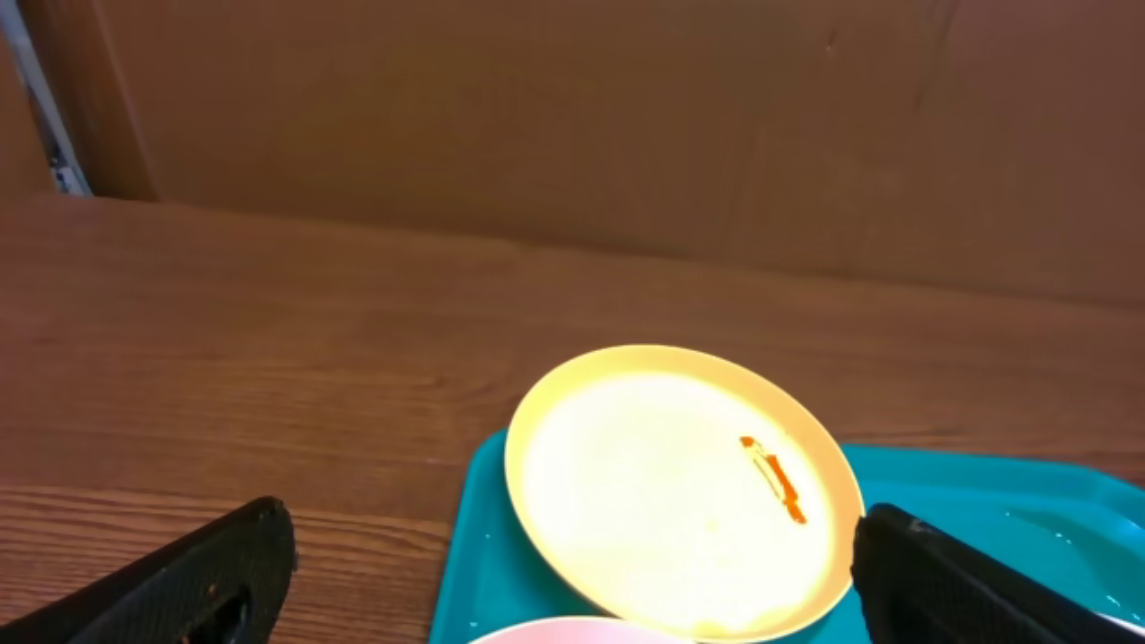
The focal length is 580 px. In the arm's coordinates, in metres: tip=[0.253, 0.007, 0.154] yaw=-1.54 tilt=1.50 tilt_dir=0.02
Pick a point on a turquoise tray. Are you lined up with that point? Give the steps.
Turquoise tray: at (1047, 516)
Spot straight below the gripper: below the picture
Offset right in the picture ≈ 0.300 m
Offset up in the picture ≈ 0.173 m
Picture right, in the arm's axes = (cos(yaw), sin(yaw)) = (cos(-1.54), sin(-1.54)) = (0.031, -1.000)
Picture up, in the arm's axes = (-sin(yaw), cos(yaw)) = (1.000, 0.031)
Move = offset right · picture right + offset up · picture up = 0.300 · (0.031, -1.000) + 0.173 · (1.000, 0.031) = (0.182, -0.295) m
New position = tip + move = (0.253, 0.007) + (0.182, -0.295) = (0.435, -0.288) m
Length of the move = √(0.182² + (-0.295)²) = 0.347 m
Lined up (within 0.02 m)? 0.347 ≥ 0.02, so no
